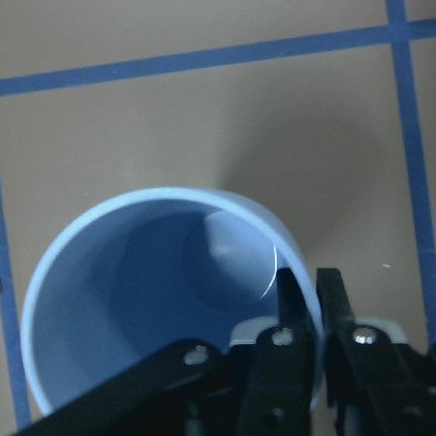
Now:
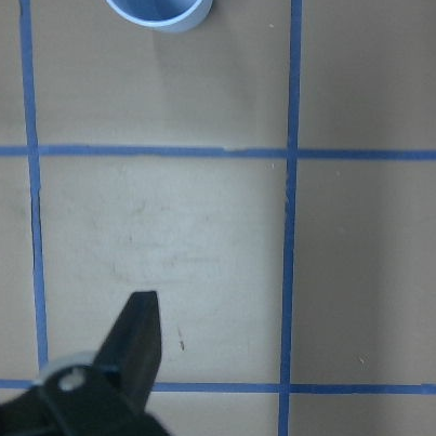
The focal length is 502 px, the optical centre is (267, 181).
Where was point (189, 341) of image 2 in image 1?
out of view
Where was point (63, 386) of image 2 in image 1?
on the gripper
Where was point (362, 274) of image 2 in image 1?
out of view
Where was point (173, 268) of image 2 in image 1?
out of view
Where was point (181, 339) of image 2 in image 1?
out of view
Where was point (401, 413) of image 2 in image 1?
out of view
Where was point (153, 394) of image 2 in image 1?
out of view
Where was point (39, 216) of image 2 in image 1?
out of view
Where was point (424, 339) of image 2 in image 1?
out of view
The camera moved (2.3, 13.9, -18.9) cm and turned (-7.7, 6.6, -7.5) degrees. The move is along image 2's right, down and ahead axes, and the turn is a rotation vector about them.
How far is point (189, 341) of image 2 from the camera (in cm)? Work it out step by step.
Same point in image 1: out of view, so can't triangulate
Depth by eye ≈ 48.8 cm
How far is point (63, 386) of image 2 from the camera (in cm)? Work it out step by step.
Same point in image 1: it moves with the camera, so can't triangulate
Depth by eye ≈ 9.6 cm
